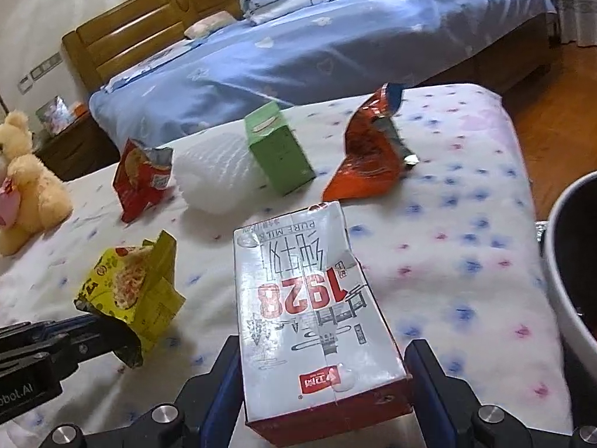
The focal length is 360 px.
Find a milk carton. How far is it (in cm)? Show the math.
Location: (311, 313)
Edge pixels: (241, 344), (377, 306)
Apparent span = √((377 - 241)² + (344 - 306)²) = 141 px
Real span ≈ 4.4 cm
Depth = focal length · real span / apparent span = 360 · 4.4 / 141 = 11.2 cm
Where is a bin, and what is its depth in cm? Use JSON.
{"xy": [586, 354], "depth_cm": 13.3}
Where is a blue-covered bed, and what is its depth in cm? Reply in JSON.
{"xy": [317, 44], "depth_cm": 65.3}
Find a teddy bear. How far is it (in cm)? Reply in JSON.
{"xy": [16, 181], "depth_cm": 38.5}
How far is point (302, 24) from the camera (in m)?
0.68
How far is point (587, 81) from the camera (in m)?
1.24
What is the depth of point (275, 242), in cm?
13.8
